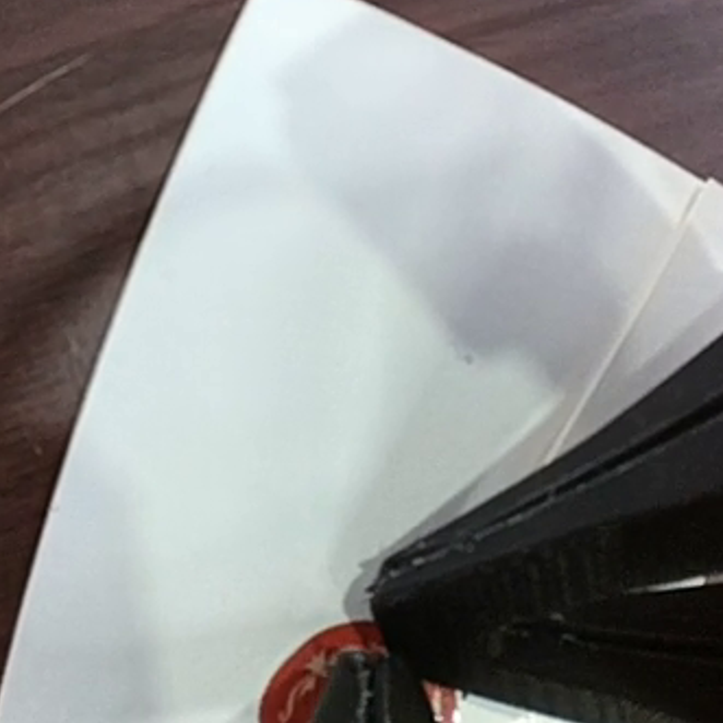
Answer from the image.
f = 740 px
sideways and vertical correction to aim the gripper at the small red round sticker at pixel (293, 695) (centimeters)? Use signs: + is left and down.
(+1.1, +0.1)

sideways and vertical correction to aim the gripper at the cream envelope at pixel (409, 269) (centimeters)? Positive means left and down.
(-0.5, -4.5)

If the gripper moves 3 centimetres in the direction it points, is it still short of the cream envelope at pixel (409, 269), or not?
yes

